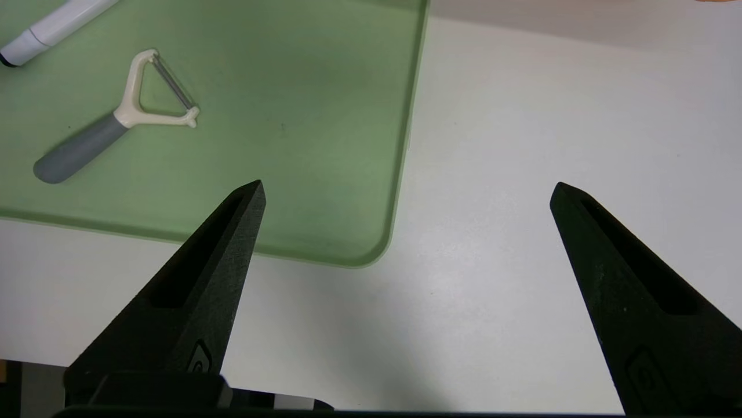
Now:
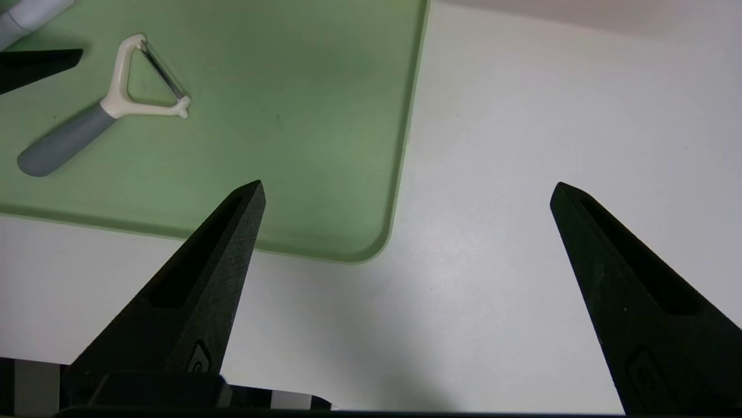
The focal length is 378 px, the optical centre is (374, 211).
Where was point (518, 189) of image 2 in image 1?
[515, 195]
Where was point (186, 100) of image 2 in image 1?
[195, 110]
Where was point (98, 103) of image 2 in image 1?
[112, 113]
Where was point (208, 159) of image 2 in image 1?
[214, 166]
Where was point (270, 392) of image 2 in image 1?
[273, 396]
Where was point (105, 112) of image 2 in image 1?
[118, 122]
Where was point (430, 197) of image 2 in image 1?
[429, 202]
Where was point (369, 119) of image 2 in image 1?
[369, 127]
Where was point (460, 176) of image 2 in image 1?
[458, 182]
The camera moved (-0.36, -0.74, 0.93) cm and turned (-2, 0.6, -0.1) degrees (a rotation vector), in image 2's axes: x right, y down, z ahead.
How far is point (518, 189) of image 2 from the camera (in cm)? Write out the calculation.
Same point in image 1: (515, 195)
Lens distortion: small
Without the rotation = (515, 195) rotated by (2, -0.6, 0.1) degrees = (511, 182)
Shift in x = 511 − 518 = -7 px, too small to triangulate
Estimated depth ≈ 33.5 cm
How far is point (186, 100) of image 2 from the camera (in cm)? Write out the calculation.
Same point in image 1: (195, 110)
Lens distortion: small
Without the rotation = (195, 110) rotated by (2, -0.6, 0.1) degrees = (188, 95)
Shift in y = 95 − 100 = -5 px, too small to triangulate
Estimated depth ≈ 30.3 cm
